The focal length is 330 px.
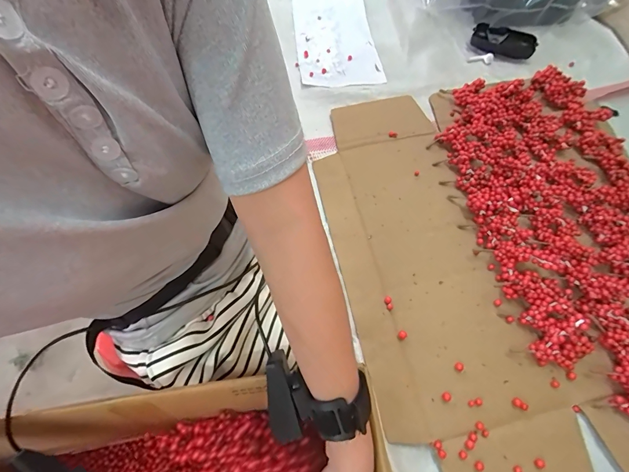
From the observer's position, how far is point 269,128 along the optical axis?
19.4 cm

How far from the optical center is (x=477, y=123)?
0.496m

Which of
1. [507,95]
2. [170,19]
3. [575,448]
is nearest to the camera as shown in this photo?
[170,19]

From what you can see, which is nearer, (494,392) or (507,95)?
(494,392)

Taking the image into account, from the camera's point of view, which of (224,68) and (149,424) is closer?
(224,68)

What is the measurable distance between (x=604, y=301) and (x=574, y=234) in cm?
8.9

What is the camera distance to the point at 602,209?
440 millimetres

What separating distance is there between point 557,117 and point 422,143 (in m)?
0.220

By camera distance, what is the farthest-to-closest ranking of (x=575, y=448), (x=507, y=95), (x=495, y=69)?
(x=495, y=69)
(x=507, y=95)
(x=575, y=448)

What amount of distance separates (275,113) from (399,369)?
1.003ft

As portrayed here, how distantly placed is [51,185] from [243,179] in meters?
0.097

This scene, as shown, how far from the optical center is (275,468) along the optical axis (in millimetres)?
324

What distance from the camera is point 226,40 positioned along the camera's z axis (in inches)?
6.64

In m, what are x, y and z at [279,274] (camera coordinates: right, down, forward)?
(-0.025, 0.027, 0.236)

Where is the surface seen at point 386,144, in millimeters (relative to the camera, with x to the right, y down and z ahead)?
(112, -143, 516)

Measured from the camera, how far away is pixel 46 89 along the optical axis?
138 mm

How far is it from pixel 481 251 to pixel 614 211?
0.190 m

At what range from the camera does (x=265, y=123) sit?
0.191m

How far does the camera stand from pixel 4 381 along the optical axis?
90.7 cm

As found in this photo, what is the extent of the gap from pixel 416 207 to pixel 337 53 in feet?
1.207

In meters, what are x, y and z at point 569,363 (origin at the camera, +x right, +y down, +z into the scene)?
(0.283, 0.142, 0.367)

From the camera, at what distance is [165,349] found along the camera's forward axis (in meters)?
0.354

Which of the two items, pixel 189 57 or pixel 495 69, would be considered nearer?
pixel 189 57
